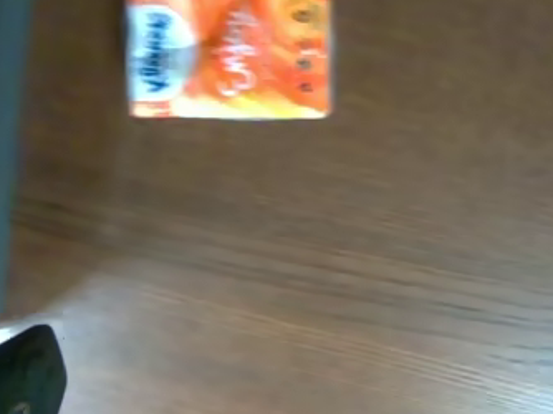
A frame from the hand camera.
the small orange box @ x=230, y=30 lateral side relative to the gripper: left
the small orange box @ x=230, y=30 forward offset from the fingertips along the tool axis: 4.9 in
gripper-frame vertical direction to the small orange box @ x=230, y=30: up
